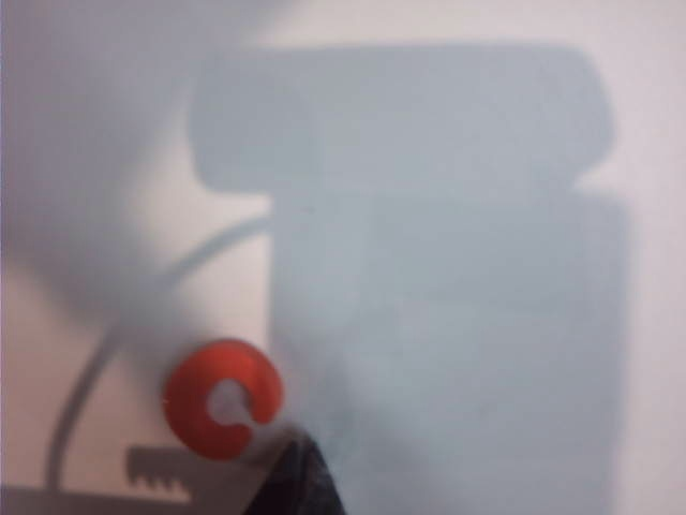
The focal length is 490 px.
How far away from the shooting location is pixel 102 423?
107 millimetres

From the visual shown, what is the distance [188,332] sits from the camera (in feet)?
0.337

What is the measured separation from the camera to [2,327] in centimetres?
10.7

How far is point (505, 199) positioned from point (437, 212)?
1.3 cm

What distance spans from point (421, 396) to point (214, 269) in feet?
0.163

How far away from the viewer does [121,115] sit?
10.0cm

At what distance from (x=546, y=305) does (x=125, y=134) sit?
9.1 cm

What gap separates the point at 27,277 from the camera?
0.106 metres

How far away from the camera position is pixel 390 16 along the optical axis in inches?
3.66

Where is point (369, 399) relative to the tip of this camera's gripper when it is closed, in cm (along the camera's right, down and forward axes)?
(1.3, -0.8, 0.4)

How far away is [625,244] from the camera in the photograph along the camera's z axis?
9.2 centimetres

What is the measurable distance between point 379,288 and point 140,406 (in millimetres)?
58

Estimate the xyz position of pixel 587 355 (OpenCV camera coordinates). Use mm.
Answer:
(46, 19, 95)

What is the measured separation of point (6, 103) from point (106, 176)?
1.05 inches

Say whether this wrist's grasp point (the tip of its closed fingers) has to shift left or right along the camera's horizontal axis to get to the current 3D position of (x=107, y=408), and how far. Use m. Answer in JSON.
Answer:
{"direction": "left", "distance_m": 0.043}

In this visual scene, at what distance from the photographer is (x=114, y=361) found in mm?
105

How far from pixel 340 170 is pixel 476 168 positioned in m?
0.026

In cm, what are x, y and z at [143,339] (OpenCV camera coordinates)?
(-4.4, 1.8, 10.4)

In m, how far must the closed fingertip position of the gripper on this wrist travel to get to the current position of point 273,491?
0.016

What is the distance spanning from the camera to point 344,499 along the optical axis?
102mm

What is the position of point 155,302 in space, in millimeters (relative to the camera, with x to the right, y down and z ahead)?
(-41, 10, 103)
